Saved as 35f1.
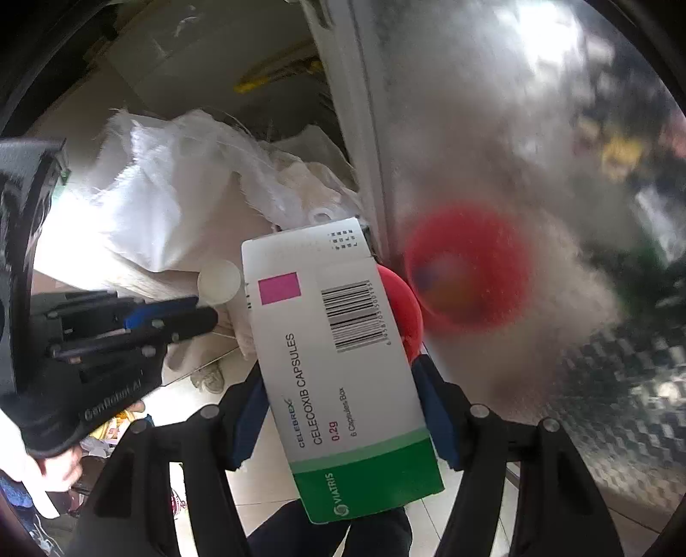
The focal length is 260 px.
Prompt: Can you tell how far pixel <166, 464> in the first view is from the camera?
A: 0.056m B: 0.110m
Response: A: 0.056m

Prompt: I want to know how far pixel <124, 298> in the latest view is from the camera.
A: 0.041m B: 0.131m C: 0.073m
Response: B: 0.131m

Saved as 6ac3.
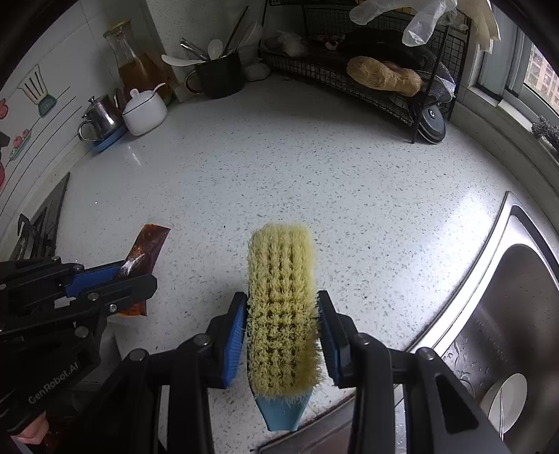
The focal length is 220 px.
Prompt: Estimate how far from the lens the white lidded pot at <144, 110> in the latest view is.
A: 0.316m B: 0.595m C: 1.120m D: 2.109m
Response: A: 0.316m

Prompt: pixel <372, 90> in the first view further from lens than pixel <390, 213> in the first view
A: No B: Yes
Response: A: No

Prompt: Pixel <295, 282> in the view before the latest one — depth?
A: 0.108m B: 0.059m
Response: A: 0.108m

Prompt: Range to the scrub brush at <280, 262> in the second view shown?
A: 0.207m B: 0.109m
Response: B: 0.109m

